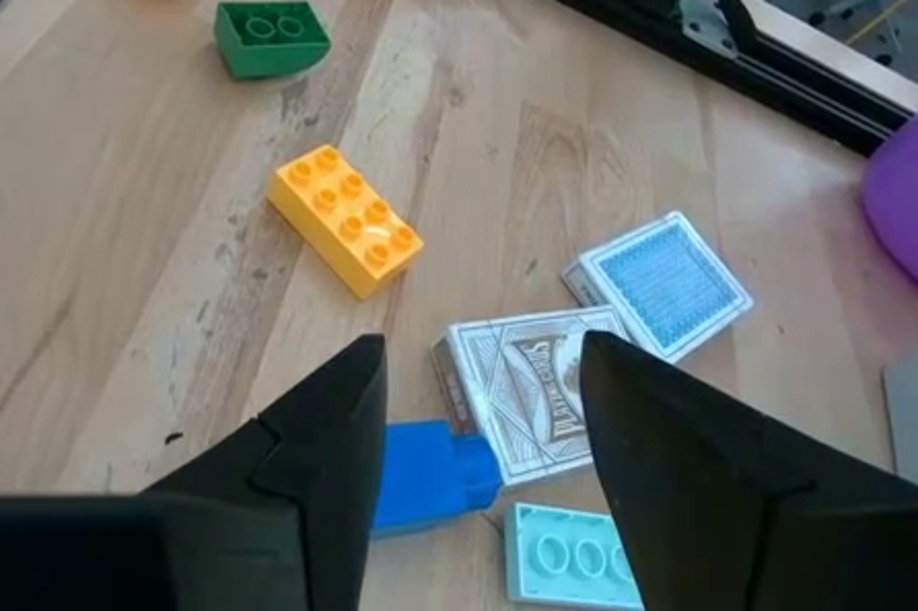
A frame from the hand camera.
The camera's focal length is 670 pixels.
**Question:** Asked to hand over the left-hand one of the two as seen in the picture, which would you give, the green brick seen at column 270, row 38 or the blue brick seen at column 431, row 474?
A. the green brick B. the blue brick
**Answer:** A

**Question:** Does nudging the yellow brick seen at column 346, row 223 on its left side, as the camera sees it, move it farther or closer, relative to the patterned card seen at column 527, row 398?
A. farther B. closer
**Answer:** B

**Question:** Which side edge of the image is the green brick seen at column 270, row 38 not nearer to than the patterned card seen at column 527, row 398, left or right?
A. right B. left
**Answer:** A

